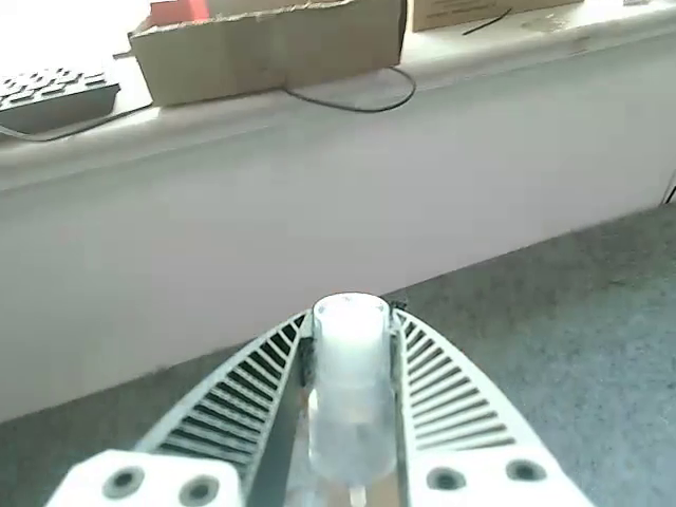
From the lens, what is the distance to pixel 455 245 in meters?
0.551

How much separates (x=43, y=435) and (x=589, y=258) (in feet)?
2.016

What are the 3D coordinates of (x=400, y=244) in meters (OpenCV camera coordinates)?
(0.070, -0.010, 0.521)

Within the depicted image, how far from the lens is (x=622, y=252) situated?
1.867ft

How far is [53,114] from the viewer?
1.075ft

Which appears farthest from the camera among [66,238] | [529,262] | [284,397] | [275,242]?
[529,262]

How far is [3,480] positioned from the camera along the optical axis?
423mm

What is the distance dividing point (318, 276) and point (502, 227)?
0.745 feet

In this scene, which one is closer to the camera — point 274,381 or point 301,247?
point 274,381

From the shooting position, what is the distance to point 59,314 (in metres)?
0.427

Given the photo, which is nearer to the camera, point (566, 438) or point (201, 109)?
point (201, 109)

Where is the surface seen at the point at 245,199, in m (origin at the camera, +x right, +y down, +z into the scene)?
(-0.082, -0.049, 0.427)

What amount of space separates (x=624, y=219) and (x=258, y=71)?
0.520 metres

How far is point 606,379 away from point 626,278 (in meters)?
0.152

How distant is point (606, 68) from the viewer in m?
0.481

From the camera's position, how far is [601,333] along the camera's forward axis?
1.580 feet

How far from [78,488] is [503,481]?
0.064 meters

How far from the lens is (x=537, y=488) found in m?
0.072

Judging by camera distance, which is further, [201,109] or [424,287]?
[424,287]

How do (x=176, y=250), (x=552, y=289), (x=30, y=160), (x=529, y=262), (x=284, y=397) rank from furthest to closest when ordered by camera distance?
(x=529, y=262) > (x=552, y=289) > (x=176, y=250) > (x=30, y=160) > (x=284, y=397)

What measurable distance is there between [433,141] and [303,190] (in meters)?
0.135

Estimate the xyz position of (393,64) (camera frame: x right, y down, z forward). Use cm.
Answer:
(4.0, -13.6, 34.5)

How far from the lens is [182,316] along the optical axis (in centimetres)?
47.4
